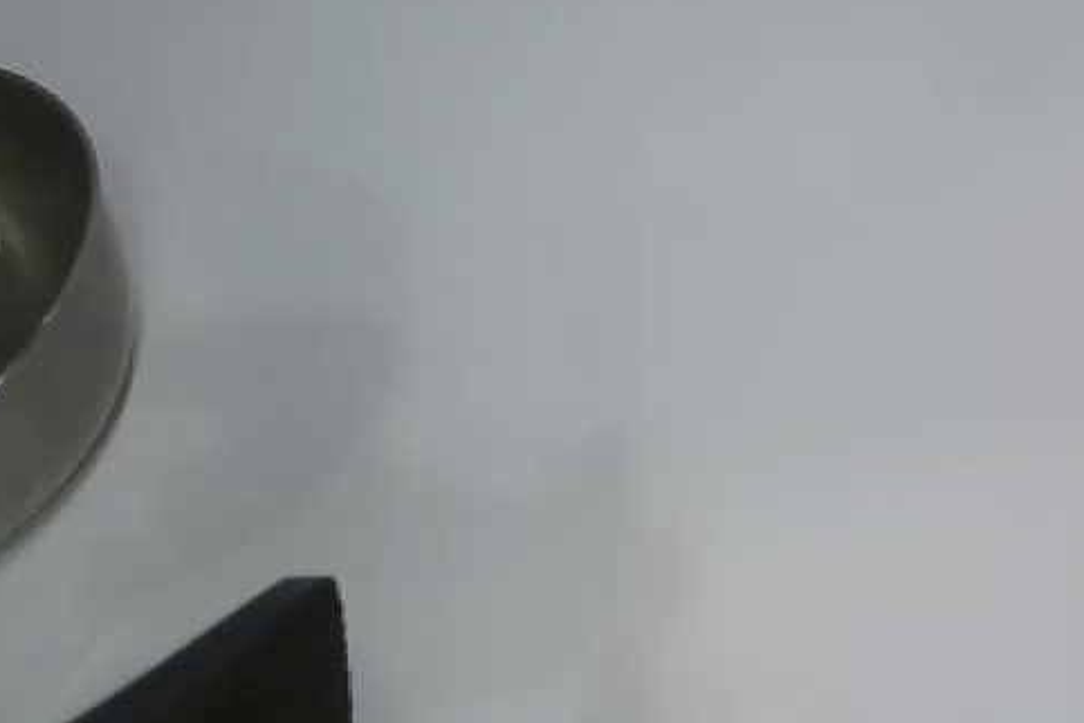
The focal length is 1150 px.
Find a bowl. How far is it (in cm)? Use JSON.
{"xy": [61, 299], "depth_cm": 33.8}
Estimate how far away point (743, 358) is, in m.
0.400
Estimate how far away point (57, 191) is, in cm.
41.5
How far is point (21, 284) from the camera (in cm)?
42.6
